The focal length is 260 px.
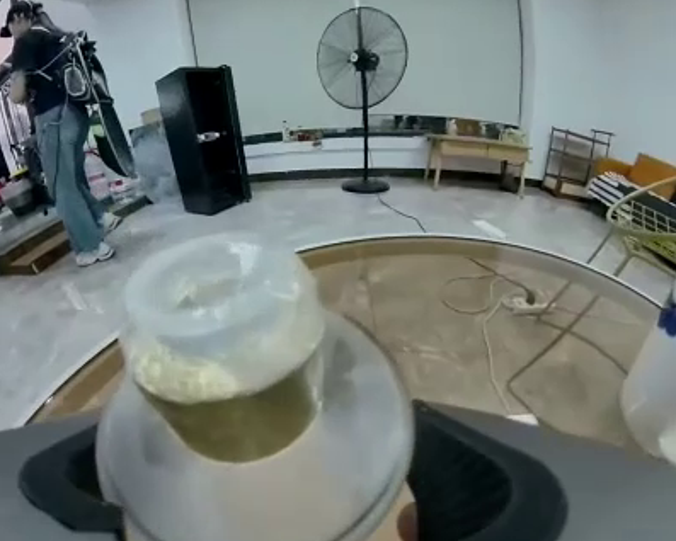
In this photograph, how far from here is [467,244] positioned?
0.301 m

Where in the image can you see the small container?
[225, 358]

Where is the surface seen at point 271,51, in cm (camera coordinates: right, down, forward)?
(-56.1, -230.2, 220.5)

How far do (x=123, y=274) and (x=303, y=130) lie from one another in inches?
92.23

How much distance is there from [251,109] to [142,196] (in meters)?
1.545

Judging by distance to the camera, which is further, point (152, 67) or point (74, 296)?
point (152, 67)

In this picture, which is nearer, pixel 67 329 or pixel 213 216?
pixel 67 329

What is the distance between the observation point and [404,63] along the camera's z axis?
165.3 centimetres

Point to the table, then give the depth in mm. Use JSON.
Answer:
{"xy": [498, 307], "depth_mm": 931}

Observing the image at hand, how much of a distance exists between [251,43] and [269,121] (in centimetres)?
88.5

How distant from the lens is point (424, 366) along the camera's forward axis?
70.3cm

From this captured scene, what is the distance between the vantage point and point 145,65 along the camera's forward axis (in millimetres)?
1949

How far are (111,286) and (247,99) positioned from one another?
97.54 inches

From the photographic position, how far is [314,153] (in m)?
2.615

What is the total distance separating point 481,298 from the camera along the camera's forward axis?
97.1 centimetres

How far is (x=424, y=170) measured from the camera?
8.889ft

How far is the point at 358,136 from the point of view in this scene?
2.661 meters

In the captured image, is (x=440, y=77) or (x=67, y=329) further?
(x=440, y=77)

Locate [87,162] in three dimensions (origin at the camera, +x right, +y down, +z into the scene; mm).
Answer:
(-2568, -1234, 1832)
